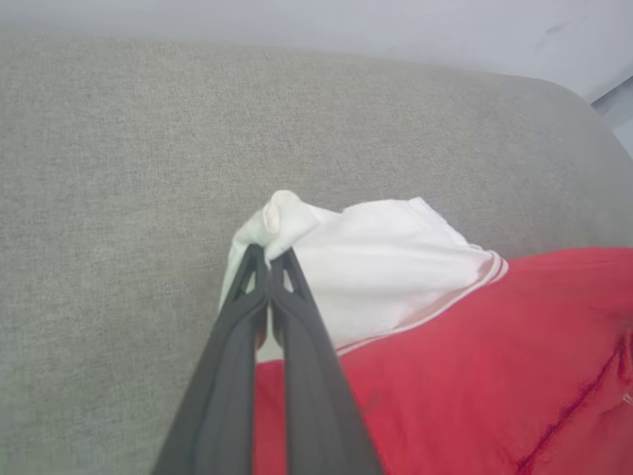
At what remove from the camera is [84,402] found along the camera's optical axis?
15.3cm

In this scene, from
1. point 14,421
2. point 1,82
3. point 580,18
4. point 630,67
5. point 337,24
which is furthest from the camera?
point 630,67

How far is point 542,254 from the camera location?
33.2cm

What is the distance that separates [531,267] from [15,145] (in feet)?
1.370

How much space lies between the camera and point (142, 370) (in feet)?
0.553

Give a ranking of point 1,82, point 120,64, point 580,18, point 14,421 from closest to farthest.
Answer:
1. point 14,421
2. point 1,82
3. point 120,64
4. point 580,18

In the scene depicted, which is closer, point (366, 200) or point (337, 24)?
point (366, 200)

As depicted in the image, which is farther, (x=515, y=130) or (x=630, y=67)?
(x=630, y=67)

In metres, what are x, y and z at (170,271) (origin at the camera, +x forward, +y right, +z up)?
(0.194, -0.091, -0.021)

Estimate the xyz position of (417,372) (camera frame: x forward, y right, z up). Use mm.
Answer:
(220, 65, -87)

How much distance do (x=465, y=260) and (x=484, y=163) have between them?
155 millimetres

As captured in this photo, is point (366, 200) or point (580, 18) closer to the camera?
point (366, 200)

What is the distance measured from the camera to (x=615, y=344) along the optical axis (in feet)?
0.996

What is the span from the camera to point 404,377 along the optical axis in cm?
21.5

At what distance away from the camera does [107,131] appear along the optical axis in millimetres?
219

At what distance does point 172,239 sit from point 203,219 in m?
0.025

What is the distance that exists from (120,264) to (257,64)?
236 millimetres

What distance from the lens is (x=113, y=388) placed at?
0.526 ft

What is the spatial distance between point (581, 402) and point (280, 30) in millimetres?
544

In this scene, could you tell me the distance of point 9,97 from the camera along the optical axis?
203 mm

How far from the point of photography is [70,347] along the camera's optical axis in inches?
6.26

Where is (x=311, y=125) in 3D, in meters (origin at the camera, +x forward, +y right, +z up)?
(0.294, -0.005, 0.103)

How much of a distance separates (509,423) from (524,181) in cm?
25.4
